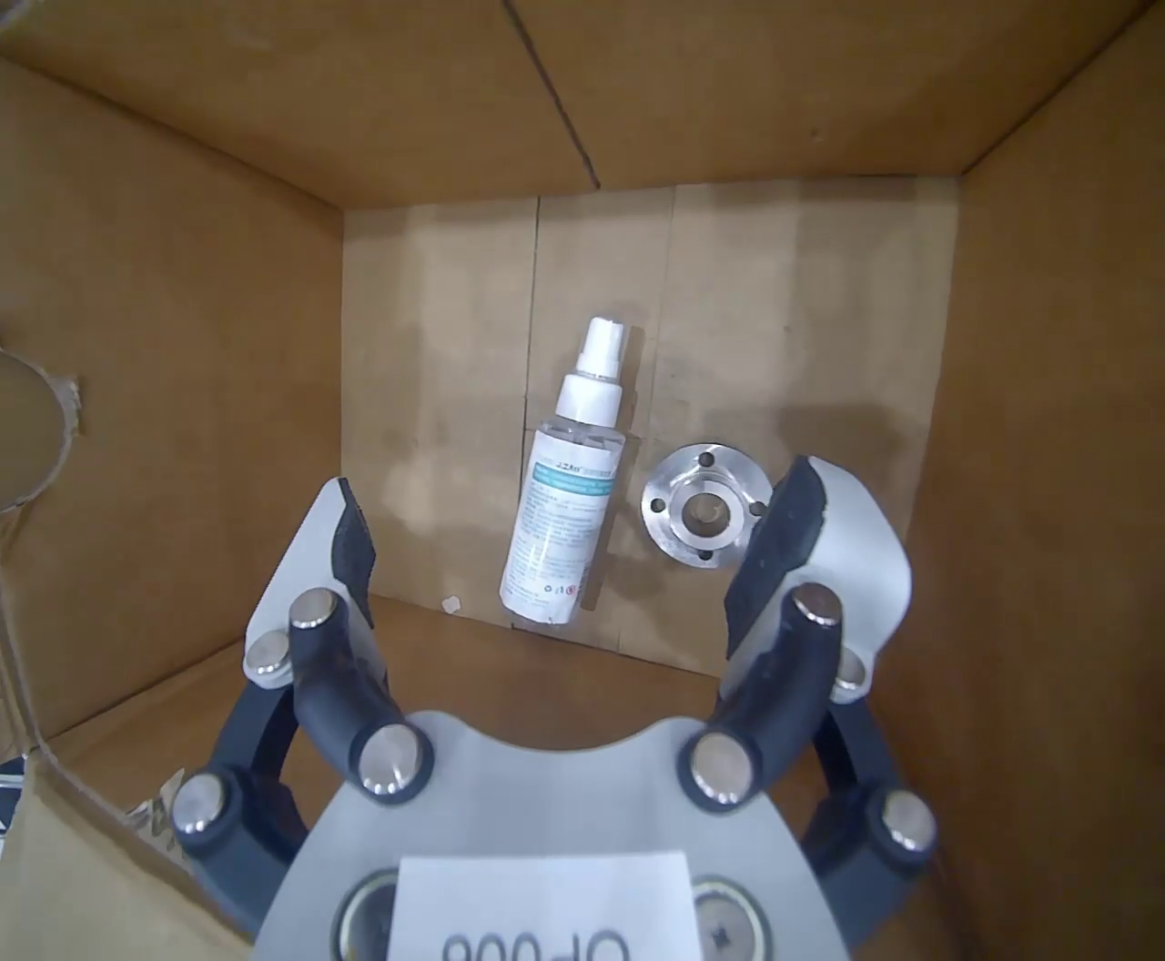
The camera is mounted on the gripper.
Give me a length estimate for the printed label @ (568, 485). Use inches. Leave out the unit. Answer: 3.1
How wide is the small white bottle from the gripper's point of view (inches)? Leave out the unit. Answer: 1.4
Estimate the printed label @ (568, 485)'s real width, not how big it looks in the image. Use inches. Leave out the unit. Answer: 1.4
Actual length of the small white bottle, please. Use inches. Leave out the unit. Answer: 5.2
